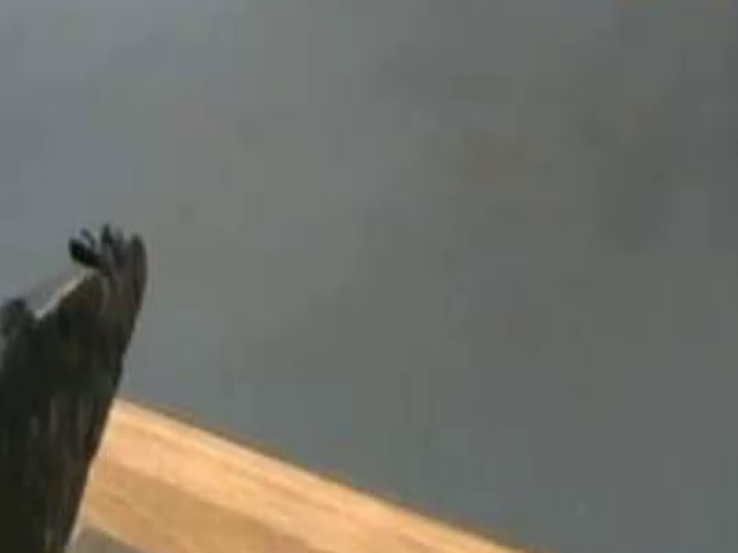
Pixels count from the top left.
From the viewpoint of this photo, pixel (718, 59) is 42.7 centimeters away.
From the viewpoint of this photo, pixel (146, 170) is 34.7 centimeters away.
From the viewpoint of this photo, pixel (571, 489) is 22.6 centimeters away.
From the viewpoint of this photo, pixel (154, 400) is 25.4 centimeters away.
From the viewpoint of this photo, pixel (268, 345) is 27.0 centimeters away.
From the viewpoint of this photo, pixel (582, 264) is 29.8 centimeters away.
